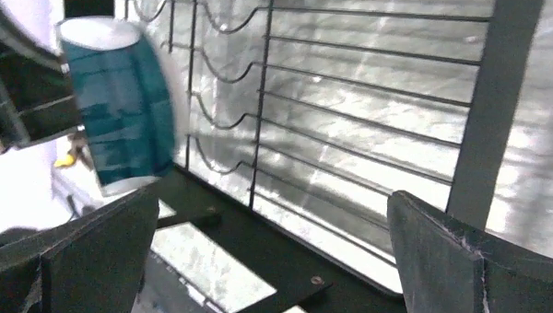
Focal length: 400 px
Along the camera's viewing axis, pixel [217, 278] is 38.3 cm out.
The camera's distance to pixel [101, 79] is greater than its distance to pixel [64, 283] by 12.4 cm.
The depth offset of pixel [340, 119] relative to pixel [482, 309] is 17.4 cm.
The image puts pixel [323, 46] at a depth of 25.4 cm.
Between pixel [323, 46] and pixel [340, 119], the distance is 4.8 cm.
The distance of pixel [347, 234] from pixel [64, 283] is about 19.4 cm.
